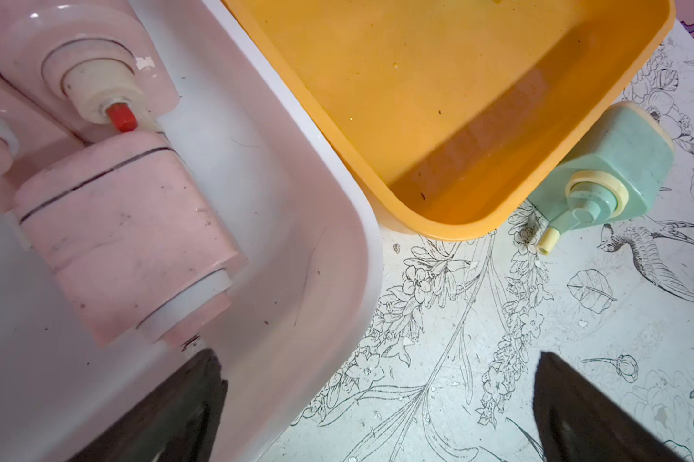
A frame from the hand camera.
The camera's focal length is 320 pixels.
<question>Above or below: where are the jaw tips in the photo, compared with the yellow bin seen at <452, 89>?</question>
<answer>Below.</answer>
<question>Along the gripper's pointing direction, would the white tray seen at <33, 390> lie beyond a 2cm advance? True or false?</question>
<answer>True.</answer>
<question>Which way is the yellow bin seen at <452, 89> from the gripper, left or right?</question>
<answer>Right.</answer>
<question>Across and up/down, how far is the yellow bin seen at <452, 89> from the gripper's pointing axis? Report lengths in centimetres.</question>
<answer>Right by 6.3cm / up by 3.4cm.</answer>
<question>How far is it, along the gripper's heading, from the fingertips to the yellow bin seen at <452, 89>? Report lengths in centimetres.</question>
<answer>21.7cm.</answer>
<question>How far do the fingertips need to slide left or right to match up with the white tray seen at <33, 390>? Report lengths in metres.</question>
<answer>Left by 0.167m.</answer>
